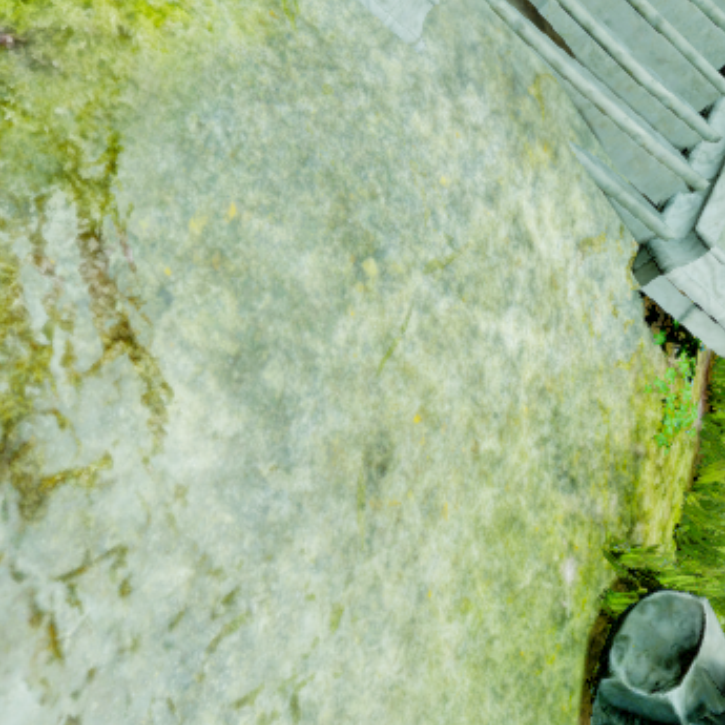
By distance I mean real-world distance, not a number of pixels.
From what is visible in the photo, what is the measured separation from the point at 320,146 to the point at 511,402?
5.25ft

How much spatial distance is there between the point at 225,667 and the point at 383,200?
2.11 m

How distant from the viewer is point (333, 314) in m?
2.90

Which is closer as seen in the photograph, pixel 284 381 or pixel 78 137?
pixel 78 137

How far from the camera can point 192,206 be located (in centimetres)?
257

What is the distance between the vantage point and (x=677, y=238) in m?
4.53

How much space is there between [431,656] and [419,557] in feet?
1.44

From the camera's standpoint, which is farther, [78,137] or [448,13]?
[448,13]

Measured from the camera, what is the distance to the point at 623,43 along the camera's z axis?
466 centimetres

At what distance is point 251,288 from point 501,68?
2250 millimetres

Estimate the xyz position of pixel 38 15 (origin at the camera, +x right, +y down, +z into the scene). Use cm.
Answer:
(-121, -130, 237)

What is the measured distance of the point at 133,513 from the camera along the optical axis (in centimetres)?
223

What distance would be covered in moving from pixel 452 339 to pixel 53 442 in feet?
6.35

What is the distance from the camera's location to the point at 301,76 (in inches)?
121

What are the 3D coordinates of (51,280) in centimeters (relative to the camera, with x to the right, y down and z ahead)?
(-109, -29, 221)

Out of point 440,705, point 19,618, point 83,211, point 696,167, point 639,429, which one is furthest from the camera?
point 696,167

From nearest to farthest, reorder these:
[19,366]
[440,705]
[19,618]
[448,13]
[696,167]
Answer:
[19,618] → [19,366] → [440,705] → [448,13] → [696,167]

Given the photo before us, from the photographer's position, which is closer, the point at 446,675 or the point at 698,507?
the point at 446,675

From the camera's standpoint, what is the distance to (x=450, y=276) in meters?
3.40

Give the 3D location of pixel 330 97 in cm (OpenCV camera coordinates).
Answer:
(-17, -123, 318)

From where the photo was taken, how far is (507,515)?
3.50 metres

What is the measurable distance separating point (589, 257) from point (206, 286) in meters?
2.56

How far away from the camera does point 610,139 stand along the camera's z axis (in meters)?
4.53
